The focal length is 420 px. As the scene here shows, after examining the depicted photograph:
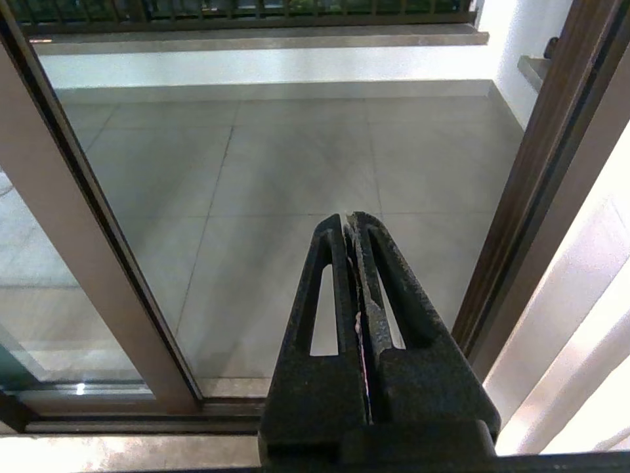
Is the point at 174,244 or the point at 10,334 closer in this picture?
the point at 10,334

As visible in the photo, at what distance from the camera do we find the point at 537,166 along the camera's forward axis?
0.48 m

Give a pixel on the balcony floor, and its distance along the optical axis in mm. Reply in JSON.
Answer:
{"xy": [300, 165], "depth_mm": 1549}

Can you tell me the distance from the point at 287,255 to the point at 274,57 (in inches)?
40.79

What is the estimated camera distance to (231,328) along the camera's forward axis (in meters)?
1.11

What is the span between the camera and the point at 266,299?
116.8 cm

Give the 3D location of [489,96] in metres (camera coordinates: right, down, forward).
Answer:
(0.754, -0.609, 1.822)

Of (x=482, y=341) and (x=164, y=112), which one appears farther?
(x=164, y=112)

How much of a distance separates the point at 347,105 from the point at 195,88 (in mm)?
709

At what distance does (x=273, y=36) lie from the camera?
5.913 feet

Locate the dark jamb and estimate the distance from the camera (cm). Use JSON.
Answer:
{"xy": [523, 198], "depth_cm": 51.2}

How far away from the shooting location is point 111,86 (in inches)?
75.90

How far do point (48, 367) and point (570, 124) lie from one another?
1063 mm

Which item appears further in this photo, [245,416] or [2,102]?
[245,416]

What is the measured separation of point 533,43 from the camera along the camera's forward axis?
1.67 metres

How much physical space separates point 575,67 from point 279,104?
60.02 inches

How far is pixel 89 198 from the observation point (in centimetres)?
51.1

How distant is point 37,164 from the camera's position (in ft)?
1.53

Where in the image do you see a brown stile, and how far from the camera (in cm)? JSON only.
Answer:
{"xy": [25, 198], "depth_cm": 49.8}

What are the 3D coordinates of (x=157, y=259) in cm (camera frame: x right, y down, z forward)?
(-48.0, 6.8, 127.1)
